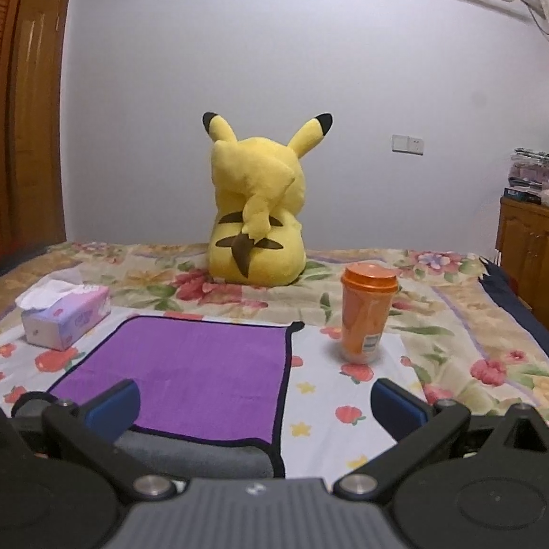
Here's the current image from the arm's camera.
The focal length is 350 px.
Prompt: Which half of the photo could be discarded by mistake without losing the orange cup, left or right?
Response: left

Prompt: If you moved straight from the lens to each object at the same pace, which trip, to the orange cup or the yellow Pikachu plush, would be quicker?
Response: the orange cup

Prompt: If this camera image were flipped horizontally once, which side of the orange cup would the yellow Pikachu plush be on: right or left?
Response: right

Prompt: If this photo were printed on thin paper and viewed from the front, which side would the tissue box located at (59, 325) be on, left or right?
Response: left

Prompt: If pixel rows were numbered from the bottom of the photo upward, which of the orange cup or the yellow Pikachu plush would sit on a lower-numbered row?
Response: the orange cup

